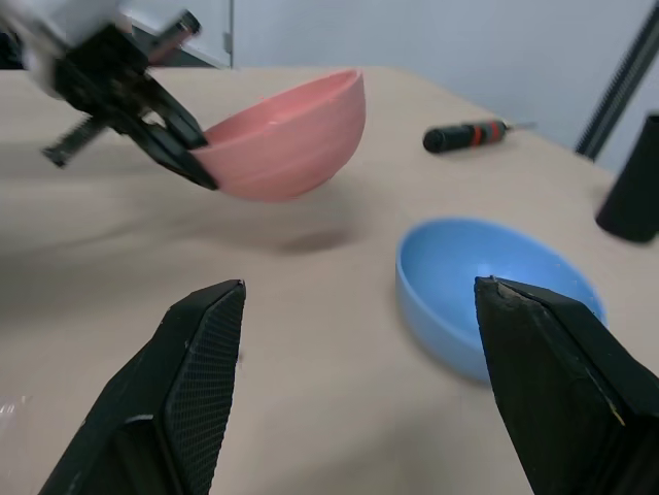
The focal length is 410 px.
Q1. Give me the range from the camera to point (514, 240). Give it in meters.
A1. About 0.31 metres.

Q2. Please compare point (196, 339) and point (295, 131) and say which is nearer to the camera.
A2. Point (196, 339).

Q3. Let me know whether point (177, 241) is farther from the camera than 0.1 metres.
A3. Yes.

